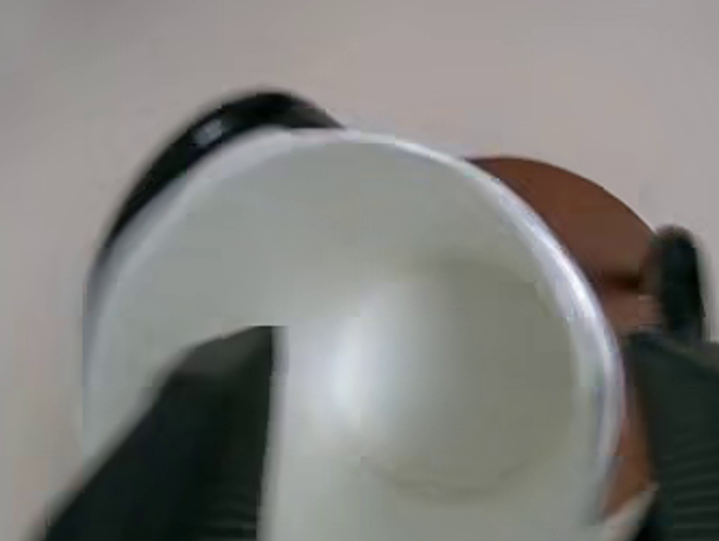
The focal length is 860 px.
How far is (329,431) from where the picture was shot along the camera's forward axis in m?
0.178

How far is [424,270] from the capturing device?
6.82 inches

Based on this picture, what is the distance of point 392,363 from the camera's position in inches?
6.99

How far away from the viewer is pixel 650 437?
98 mm

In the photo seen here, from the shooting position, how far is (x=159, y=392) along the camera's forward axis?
0.079 metres

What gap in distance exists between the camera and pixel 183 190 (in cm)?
12.1

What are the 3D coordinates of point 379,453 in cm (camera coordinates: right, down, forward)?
(0.4, 3.8, 17.7)

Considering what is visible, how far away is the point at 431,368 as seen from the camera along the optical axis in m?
0.175

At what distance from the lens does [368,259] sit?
0.166m

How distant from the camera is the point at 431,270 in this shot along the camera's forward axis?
0.173 metres

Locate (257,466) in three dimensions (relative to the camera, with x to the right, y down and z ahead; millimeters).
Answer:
(-10, 20, 87)

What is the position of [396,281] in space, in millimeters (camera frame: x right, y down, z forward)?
(8, 2, 175)
